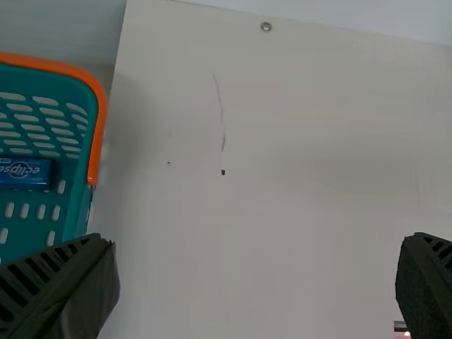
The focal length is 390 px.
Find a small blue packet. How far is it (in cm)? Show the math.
Location: (15, 174)
Opposite edges: (16, 188), (17, 157)
Apparent size = sqrt((17 - 16)^2 + (188 - 157)^2) = 31 px
True size ≈ 4.2 cm
Depth = focal length * true size / apparent size = 390 * 4.2 / 31 = 52.8 cm
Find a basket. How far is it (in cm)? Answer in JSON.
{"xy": [79, 88], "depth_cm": 37.0}
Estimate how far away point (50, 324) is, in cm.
7.7
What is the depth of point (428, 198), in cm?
45.7
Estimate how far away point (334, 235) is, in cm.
42.0
